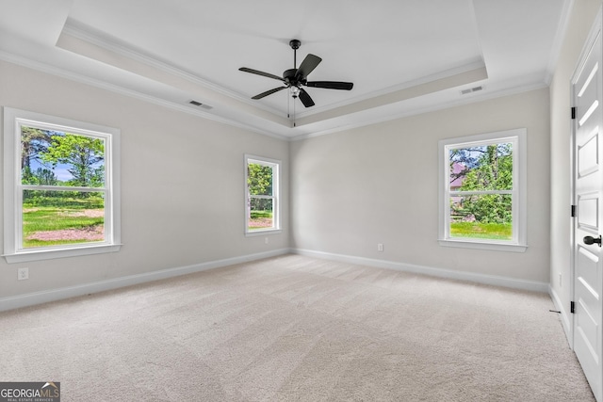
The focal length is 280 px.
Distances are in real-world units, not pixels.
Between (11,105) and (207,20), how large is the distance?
2.29 m

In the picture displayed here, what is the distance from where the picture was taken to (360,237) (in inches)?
203

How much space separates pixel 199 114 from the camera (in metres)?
4.61

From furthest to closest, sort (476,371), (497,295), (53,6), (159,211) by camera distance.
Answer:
(159,211) → (497,295) → (53,6) → (476,371)

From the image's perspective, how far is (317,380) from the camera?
1.76 meters

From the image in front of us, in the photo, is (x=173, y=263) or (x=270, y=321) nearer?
(x=270, y=321)

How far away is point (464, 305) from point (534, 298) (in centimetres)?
94

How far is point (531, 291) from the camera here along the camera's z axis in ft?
11.5

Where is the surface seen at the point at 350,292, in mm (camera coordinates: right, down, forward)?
(620, 1167, 3543)

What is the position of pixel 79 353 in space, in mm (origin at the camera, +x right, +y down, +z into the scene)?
(-1650, 1135, 2062)

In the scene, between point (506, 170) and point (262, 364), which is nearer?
point (262, 364)

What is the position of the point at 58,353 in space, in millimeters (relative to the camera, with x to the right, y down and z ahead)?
(-1801, 1133, 2059)

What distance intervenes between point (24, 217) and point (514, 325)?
514 centimetres

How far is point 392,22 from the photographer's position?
8.91 ft

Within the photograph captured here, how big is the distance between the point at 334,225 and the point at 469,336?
3349 millimetres

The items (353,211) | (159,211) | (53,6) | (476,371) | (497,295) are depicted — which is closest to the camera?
(476,371)

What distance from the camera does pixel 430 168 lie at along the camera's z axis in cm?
438

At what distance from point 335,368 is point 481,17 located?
3053 mm

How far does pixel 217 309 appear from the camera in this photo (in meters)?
2.94

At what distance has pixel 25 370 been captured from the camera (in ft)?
6.05

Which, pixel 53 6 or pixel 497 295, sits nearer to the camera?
pixel 53 6

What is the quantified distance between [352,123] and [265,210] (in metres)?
2.50

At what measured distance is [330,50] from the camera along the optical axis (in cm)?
321
